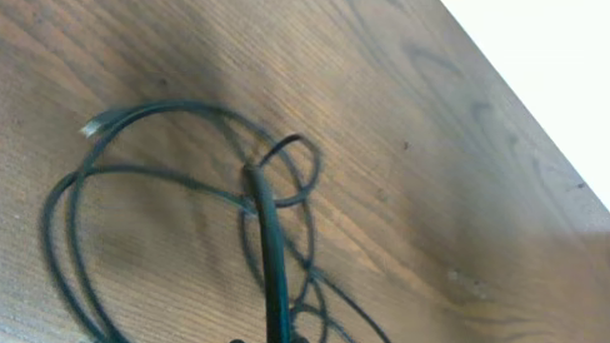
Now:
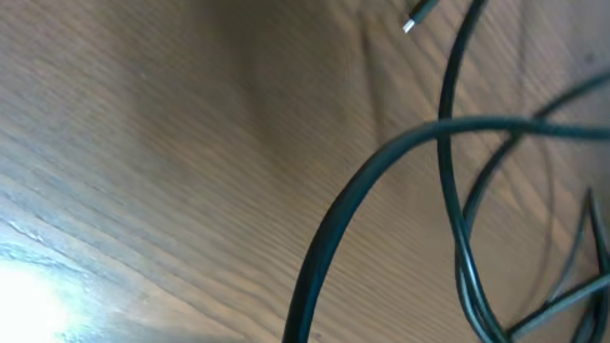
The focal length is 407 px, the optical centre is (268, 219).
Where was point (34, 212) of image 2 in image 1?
out of view
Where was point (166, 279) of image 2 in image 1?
out of view
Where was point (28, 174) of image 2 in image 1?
out of view
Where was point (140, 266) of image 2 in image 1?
out of view
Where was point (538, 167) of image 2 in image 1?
[381, 237]
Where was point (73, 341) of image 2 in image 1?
out of view
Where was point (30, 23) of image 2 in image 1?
out of view
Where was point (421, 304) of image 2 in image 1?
out of view
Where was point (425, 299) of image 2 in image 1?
out of view
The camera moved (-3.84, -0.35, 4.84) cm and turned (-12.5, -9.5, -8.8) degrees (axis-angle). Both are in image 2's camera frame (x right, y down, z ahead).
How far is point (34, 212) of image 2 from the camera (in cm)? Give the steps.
Same point in image 1: out of view, so can't triangulate
Estimated depth ≈ 18.8 cm
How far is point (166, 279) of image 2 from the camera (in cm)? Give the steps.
Same point in image 1: out of view, so can't triangulate
Estimated depth ≈ 22.0 cm
